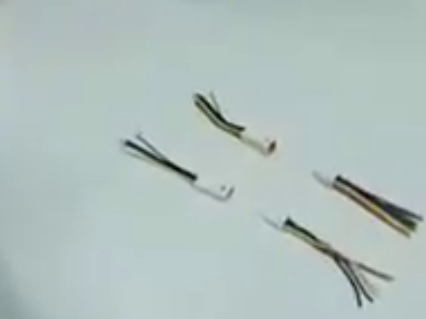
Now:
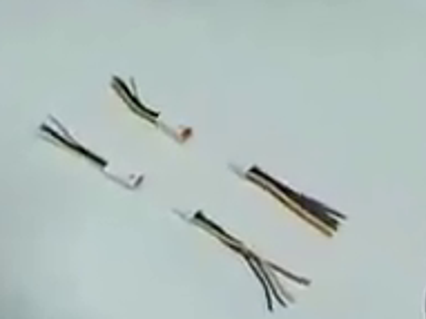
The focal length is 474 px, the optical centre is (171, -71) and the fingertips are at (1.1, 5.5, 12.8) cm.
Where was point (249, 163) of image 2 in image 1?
[334, 173]
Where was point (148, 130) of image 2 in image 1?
[233, 144]
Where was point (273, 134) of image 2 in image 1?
[347, 142]
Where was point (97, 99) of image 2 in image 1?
[180, 115]
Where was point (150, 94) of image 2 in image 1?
[231, 109]
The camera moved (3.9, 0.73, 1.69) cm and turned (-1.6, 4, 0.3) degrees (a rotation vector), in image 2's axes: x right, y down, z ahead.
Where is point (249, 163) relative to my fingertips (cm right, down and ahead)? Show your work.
Same point in image 1: (334, 173)
Lens distortion: too large to triangulate
Depth: about 27.0 cm
Right of the camera: about 4.9 cm
Down from the camera: about 14.8 cm
From the fingertips = (right, down, depth) - fingertips = (4.9, 14.8, 27.0) - (1.1, 5.5, 12.8) = (3.8, 9.3, 14.2) cm
Would closing now pinch that exact spot? no
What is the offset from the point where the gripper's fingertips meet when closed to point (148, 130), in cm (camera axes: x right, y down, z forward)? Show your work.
Same point in image 1: (233, 144)
Lens distortion: too large to triangulate
Depth: about 31.2 cm
Right of the camera: about -1.6 cm
Down from the camera: about 14.1 cm
From the fingertips = (right, down, depth) - fingertips = (-1.6, 14.1, 31.2) - (1.1, 5.5, 12.8) = (-2.7, 8.6, 18.4) cm
Would closing now pinch that exact spot? no
